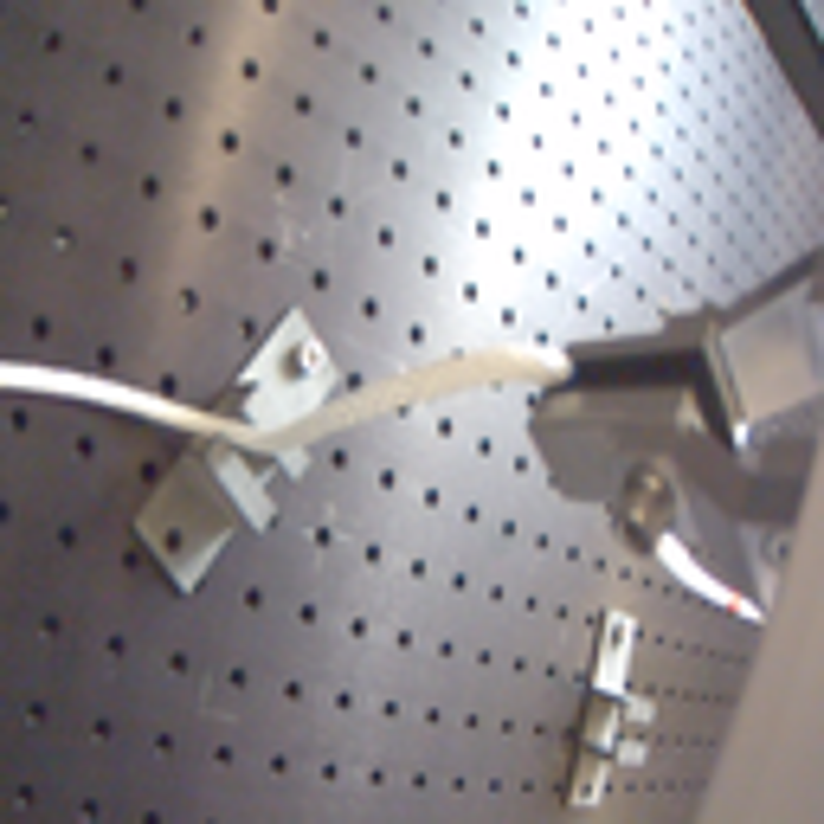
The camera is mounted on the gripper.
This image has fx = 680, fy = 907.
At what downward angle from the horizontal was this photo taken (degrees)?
55
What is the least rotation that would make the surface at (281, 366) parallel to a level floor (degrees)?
3
